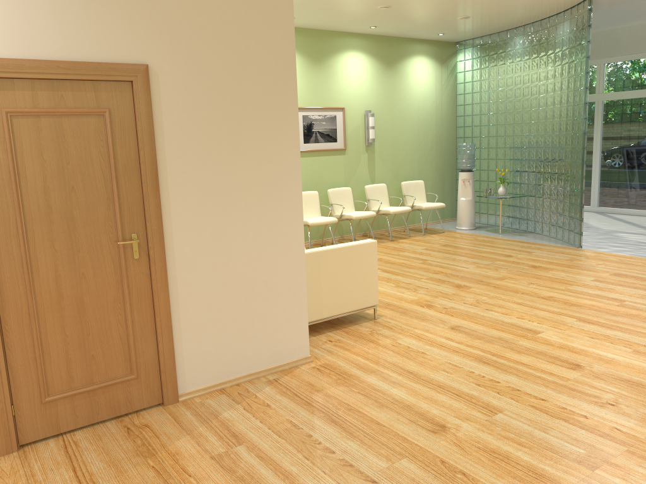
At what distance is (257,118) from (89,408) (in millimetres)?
2092

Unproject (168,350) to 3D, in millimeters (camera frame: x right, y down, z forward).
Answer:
(-980, 687, 3554)

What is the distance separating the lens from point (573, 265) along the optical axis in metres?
6.95

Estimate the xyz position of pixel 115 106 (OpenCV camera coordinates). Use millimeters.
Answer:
(-1192, -782, 3218)

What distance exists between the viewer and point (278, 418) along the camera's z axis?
3381mm

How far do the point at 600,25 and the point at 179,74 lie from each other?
940cm

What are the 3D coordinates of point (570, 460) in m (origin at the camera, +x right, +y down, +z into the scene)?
(1.25, 1.10, 2.82)

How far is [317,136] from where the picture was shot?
8.90 m

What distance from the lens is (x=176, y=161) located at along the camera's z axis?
3453 mm

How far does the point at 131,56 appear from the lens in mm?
3224

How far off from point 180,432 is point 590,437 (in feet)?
7.54

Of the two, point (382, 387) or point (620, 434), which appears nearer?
point (620, 434)

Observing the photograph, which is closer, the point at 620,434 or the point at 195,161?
the point at 620,434

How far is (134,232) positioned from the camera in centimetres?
337

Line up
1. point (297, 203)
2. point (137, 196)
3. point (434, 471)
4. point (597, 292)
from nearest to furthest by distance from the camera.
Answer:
point (434, 471) < point (137, 196) < point (297, 203) < point (597, 292)

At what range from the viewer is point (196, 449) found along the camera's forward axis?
10.1 ft

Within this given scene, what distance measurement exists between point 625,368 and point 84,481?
11.4 ft

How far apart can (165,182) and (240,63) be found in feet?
3.00

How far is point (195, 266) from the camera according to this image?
3611 millimetres

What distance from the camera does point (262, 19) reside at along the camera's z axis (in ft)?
12.0

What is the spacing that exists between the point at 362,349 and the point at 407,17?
5.59 metres

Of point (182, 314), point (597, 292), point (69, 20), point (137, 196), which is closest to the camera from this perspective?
point (69, 20)
